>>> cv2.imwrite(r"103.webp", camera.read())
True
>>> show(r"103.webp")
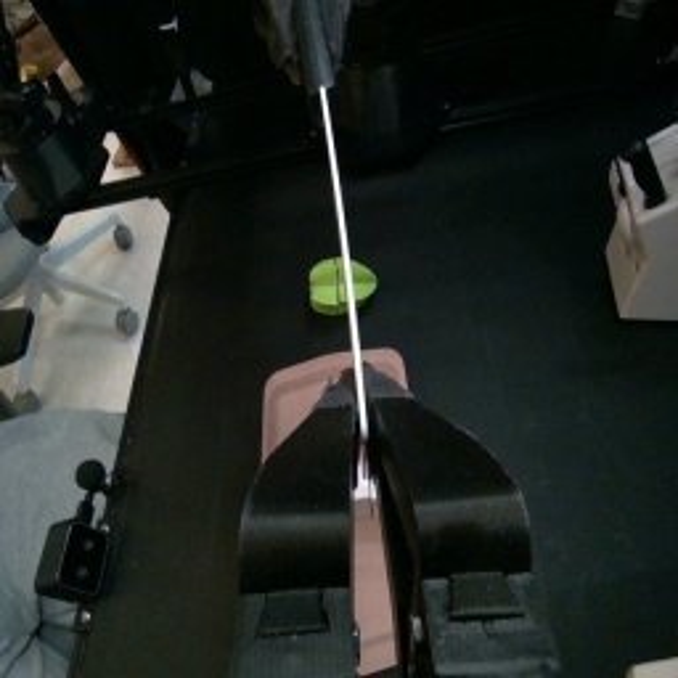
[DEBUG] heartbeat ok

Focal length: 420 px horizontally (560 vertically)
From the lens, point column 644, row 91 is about 581 mm away.
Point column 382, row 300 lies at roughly 477 mm from the camera.
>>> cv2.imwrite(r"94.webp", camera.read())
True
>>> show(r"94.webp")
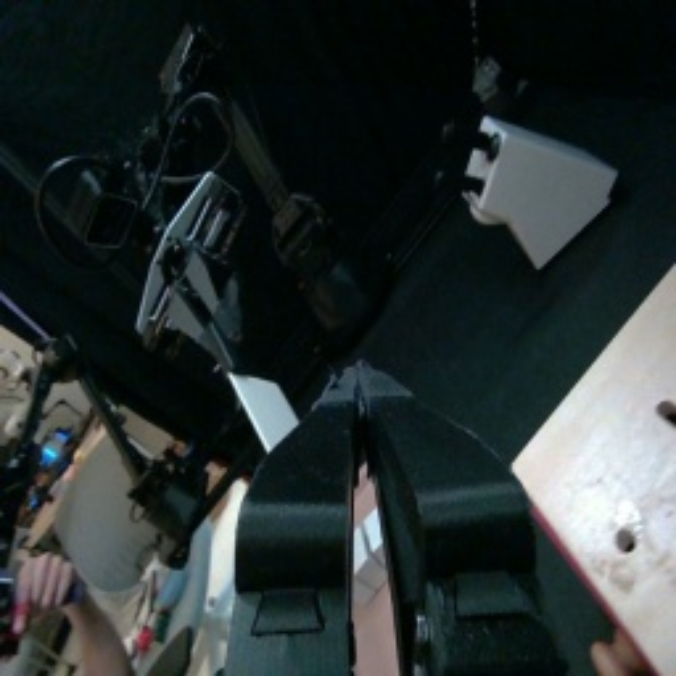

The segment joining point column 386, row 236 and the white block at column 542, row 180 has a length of 441 mm.
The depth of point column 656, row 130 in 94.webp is 470 mm.
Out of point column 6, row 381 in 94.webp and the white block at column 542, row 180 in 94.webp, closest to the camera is the white block at column 542, row 180 in 94.webp.
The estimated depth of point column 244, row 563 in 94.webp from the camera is 71 mm.
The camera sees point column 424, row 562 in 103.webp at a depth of 71 mm.
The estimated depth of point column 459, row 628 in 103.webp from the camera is 67 mm.
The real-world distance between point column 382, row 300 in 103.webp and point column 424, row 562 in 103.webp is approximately 411 mm.
